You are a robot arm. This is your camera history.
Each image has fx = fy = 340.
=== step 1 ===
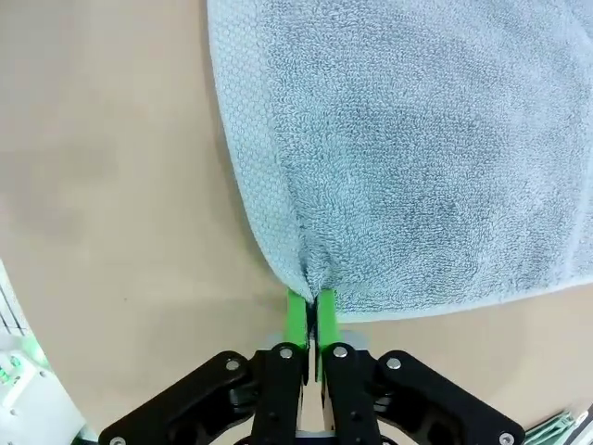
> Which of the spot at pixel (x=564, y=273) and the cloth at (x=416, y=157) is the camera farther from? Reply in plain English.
The spot at pixel (x=564, y=273) is further away.
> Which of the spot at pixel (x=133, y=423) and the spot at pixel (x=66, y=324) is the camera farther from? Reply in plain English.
That's the spot at pixel (x=66, y=324).
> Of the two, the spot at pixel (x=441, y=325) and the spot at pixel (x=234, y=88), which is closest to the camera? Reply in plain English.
The spot at pixel (x=234, y=88) is closer.
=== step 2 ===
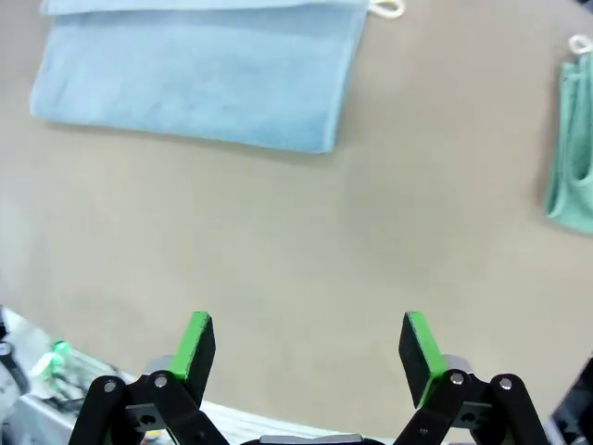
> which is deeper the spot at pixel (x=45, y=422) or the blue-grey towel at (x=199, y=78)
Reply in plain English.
The spot at pixel (x=45, y=422), it's more distant.
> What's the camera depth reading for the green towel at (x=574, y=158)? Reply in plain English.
Looks like 9.4 in.
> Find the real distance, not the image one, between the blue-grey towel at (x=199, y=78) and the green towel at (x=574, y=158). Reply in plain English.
I'd say 14.4 in.
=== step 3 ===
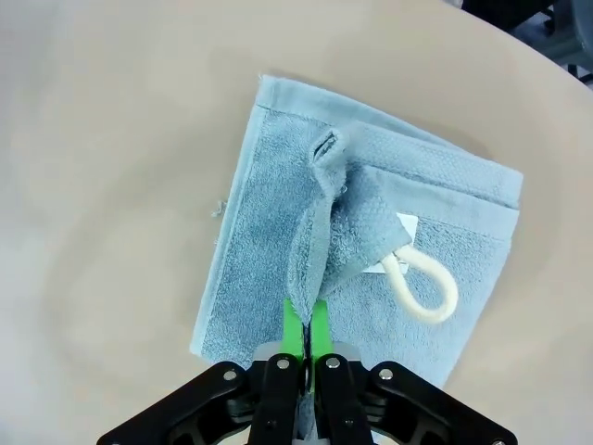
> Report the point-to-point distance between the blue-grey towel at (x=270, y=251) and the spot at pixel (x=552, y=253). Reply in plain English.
Around 8.4 in.
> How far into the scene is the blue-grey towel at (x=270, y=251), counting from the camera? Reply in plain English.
It's about 7.4 in away.
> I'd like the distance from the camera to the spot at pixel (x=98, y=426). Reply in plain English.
Its depth is about 9.7 in.
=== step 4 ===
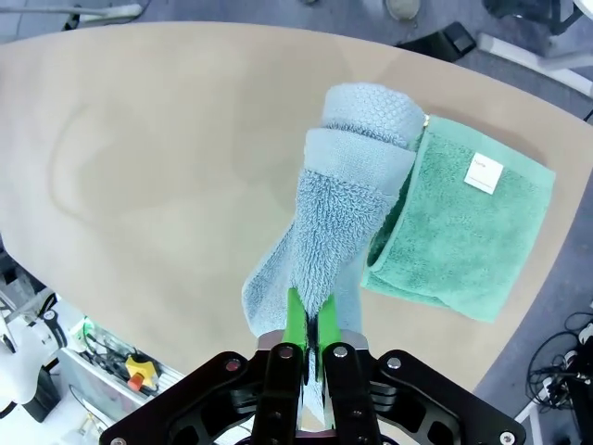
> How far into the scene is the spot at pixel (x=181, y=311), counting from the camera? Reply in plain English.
I'd say 20.5 in.
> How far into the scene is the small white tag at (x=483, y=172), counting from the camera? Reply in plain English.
Estimated at 11.2 in.
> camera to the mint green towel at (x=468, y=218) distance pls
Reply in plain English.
Somewhere near 12.0 in.
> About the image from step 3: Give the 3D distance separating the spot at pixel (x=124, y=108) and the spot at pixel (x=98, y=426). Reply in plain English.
Estimated: 11.5 in.
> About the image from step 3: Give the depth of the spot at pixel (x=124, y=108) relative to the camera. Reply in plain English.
The spot at pixel (x=124, y=108) sits about 7.0 in away.
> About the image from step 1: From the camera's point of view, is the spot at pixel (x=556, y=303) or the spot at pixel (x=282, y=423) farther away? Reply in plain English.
The spot at pixel (x=556, y=303) is the farther one.
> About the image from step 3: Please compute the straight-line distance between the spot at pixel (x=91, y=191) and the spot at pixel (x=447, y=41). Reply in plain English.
roughly 9.8 in
